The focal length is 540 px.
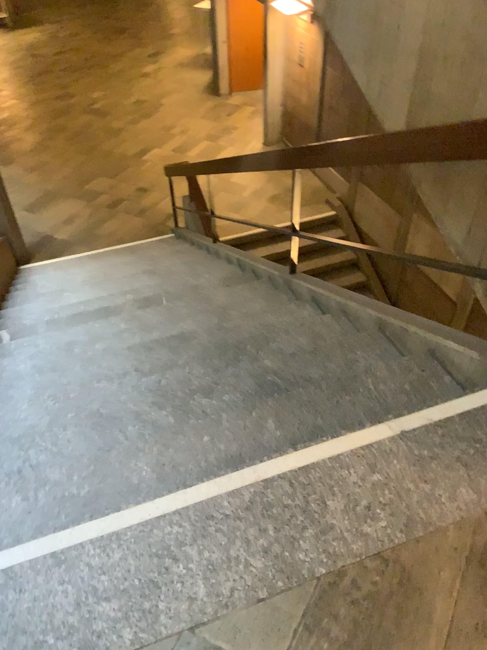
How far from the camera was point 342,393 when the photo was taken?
1.97 m

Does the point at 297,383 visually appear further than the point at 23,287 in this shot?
No

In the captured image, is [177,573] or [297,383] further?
[297,383]

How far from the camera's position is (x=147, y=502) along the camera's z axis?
4.86 ft

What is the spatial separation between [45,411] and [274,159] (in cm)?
161

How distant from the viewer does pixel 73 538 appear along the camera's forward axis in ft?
4.53

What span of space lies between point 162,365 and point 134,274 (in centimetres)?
234

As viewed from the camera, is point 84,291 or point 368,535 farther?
point 84,291

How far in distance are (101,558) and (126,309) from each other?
7.79 feet

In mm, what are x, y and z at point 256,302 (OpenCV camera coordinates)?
(82, -95, 3205)

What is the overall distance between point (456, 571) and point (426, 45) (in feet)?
5.66

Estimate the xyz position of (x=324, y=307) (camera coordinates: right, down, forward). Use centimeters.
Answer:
(44, -6, 284)

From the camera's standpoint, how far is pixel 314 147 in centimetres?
250

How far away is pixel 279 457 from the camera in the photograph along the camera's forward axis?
62.1 inches

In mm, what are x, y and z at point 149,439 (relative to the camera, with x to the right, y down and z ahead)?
(-324, 423, 1875)

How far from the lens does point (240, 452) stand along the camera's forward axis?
5.68 ft

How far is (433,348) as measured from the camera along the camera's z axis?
2107mm

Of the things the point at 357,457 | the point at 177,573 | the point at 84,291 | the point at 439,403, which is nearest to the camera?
the point at 177,573

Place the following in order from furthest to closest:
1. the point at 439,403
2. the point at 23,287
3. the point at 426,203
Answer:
the point at 23,287 → the point at 426,203 → the point at 439,403

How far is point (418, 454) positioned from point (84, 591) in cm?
97

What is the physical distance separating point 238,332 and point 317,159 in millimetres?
928

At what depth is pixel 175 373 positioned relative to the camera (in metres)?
2.40

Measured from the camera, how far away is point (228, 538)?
139 centimetres
